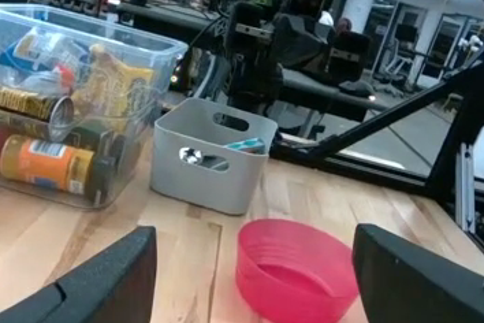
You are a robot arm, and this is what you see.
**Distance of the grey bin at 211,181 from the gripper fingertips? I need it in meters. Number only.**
0.408

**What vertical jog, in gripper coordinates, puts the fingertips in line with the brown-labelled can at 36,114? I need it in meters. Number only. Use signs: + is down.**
0.048

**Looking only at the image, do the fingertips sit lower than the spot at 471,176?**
yes

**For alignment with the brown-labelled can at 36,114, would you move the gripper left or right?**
left

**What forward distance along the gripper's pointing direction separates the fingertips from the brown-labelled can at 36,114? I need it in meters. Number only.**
0.342

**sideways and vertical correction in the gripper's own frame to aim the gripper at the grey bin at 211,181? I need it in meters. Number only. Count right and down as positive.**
-0.019, 0.138

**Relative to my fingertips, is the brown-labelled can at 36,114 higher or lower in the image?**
higher

